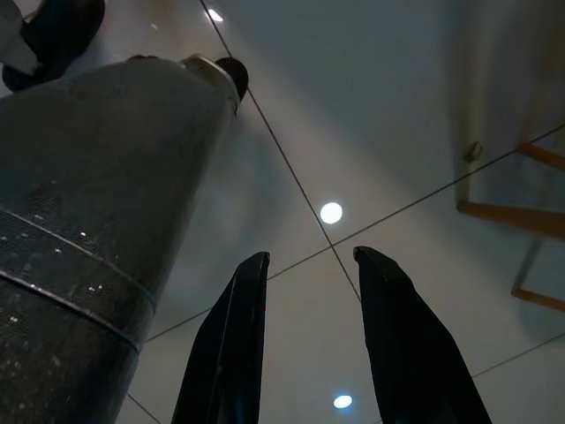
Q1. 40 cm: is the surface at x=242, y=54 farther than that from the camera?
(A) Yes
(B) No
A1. A

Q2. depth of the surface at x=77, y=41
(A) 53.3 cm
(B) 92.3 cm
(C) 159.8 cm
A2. A

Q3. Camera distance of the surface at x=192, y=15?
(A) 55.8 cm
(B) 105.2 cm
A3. A

